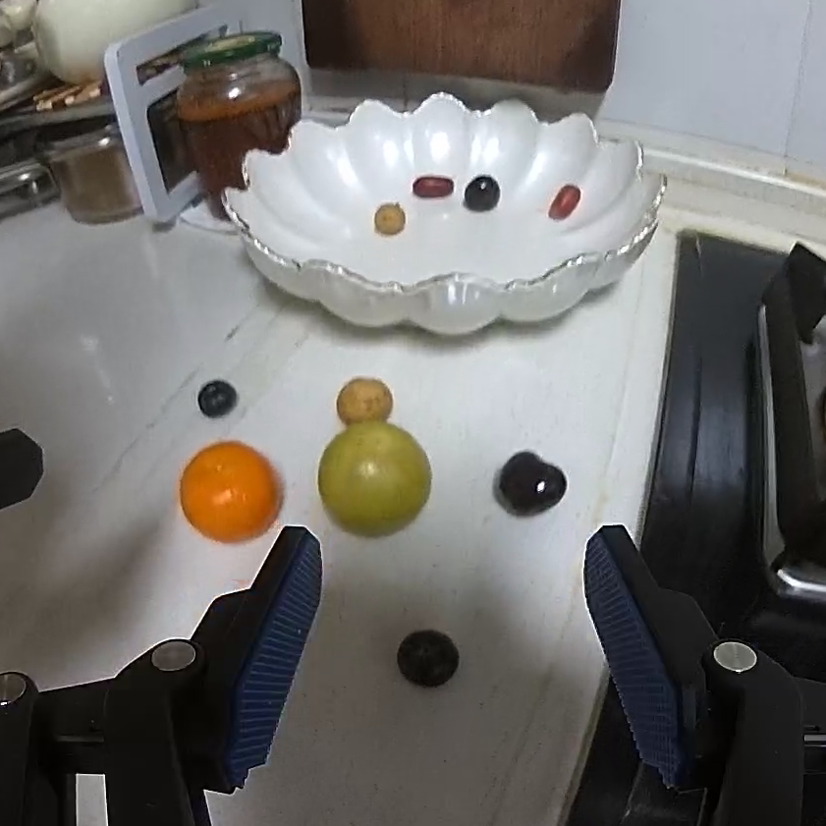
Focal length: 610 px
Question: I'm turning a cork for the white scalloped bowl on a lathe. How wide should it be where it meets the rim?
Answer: 270 mm

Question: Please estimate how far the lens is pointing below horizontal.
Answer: 46°

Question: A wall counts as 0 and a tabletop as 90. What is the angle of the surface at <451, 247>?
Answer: 90°

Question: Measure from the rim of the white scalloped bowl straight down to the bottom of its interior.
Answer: 61 mm

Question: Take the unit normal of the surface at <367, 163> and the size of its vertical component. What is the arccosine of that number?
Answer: 53°

